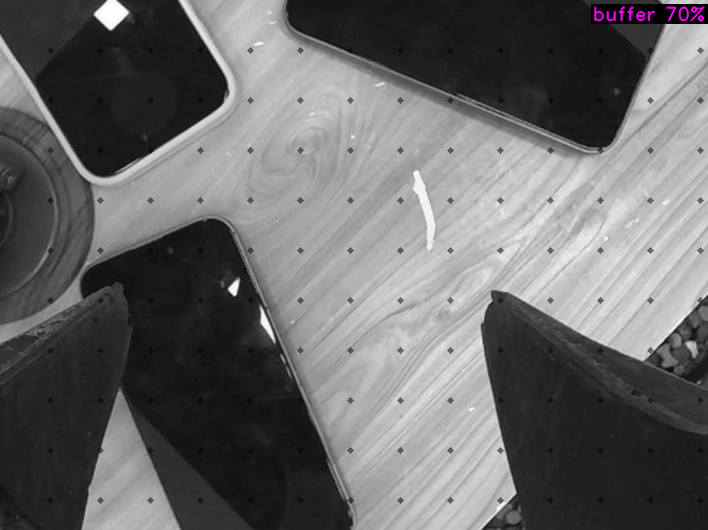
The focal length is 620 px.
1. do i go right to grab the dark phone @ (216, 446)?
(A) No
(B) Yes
(A) No
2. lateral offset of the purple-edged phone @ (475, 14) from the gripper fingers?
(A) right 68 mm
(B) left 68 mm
(A) right 68 mm
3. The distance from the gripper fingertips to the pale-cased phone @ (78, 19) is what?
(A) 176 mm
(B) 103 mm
(A) 176 mm
